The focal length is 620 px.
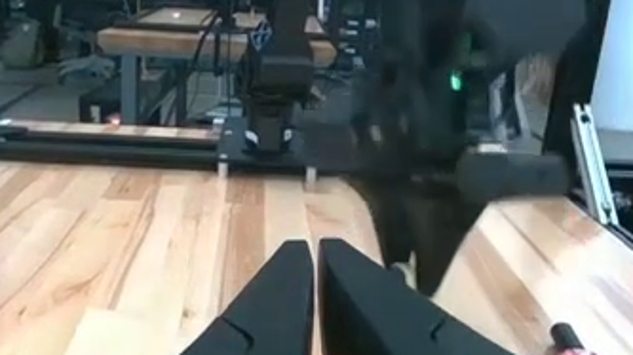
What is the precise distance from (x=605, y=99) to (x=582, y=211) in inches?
132.98

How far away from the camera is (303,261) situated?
0.095 metres

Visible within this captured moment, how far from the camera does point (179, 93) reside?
2.516 m

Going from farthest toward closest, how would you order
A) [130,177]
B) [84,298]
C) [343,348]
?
[130,177] > [84,298] > [343,348]

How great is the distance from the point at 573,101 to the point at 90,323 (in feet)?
1.987

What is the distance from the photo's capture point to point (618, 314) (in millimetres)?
517

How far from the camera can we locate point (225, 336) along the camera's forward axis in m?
0.069

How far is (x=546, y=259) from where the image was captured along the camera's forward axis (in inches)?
23.77

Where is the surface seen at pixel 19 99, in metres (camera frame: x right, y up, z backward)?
(-1.805, 0.473, -3.581)

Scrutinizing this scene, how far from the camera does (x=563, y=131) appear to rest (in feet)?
2.536

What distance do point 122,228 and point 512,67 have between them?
0.403 m

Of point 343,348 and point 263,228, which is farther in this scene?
point 263,228

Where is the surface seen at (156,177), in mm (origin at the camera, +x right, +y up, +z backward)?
(-190, 0, -718)

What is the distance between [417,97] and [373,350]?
0.299m

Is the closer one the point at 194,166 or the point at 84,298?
the point at 84,298

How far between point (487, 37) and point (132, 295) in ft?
1.063

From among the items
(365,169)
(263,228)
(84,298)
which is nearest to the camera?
(365,169)

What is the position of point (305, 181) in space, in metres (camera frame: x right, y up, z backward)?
(-0.015, -0.004, -0.744)

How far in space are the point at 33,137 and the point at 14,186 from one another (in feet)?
0.473

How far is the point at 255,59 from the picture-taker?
2.326ft

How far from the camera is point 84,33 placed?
11.663ft

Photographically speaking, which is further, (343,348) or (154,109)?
(154,109)

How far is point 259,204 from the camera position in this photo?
669mm
